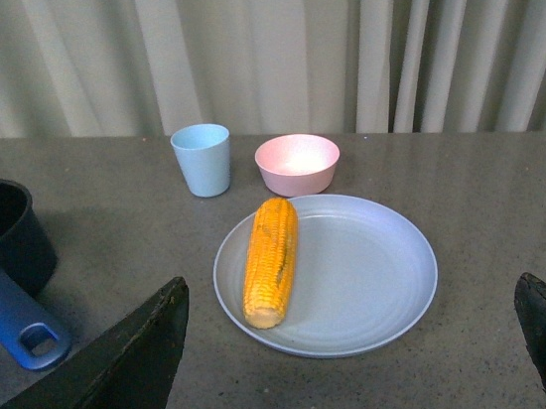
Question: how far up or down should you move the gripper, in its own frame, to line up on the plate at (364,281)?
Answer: Down 20.8 cm

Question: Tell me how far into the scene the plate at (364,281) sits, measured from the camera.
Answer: 40.6 cm

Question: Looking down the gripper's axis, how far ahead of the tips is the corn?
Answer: 20.9 cm

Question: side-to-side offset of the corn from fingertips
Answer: Left 5.3 cm

